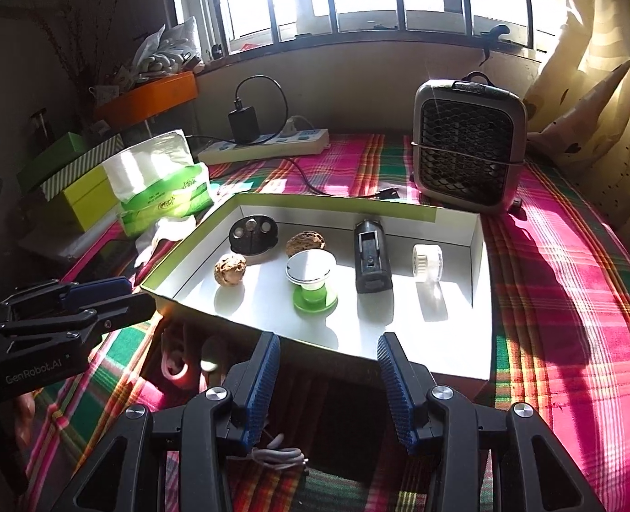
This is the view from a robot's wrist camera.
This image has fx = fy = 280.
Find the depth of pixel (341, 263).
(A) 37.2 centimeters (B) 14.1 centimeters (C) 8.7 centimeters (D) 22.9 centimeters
D
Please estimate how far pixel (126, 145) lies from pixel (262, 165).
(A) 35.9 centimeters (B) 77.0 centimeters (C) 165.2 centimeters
A
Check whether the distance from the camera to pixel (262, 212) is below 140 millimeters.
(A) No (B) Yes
A
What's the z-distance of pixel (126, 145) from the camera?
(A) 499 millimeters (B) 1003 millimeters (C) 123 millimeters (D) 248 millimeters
A
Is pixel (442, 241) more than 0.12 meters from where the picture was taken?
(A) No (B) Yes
B
